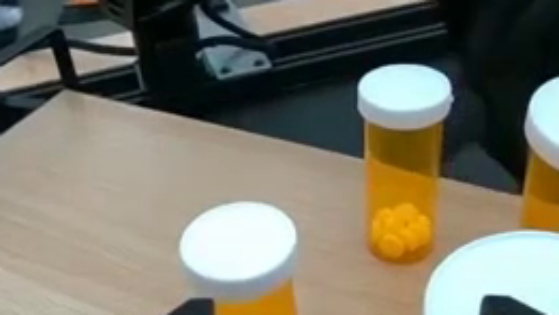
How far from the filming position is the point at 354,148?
1.745ft

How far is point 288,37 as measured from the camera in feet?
2.144

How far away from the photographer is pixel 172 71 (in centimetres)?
59.8

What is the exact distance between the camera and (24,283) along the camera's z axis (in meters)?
0.235

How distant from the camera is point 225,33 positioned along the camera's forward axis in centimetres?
63.3

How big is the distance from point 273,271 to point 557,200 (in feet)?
0.250

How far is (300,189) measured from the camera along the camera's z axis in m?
0.265

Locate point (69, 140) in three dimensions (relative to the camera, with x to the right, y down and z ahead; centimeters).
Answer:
(-9.3, -0.7, 30.8)

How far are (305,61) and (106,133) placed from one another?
337 mm

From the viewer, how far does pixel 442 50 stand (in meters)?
0.647

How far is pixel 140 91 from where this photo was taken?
606mm

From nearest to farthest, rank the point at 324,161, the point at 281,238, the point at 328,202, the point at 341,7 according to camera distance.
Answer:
1. the point at 281,238
2. the point at 328,202
3. the point at 324,161
4. the point at 341,7

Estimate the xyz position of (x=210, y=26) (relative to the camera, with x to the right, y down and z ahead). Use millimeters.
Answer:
(-62, -117, 639)

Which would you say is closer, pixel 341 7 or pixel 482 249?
pixel 482 249

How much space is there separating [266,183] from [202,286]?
0.403ft

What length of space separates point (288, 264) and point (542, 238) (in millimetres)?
53

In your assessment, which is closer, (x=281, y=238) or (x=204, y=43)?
(x=281, y=238)
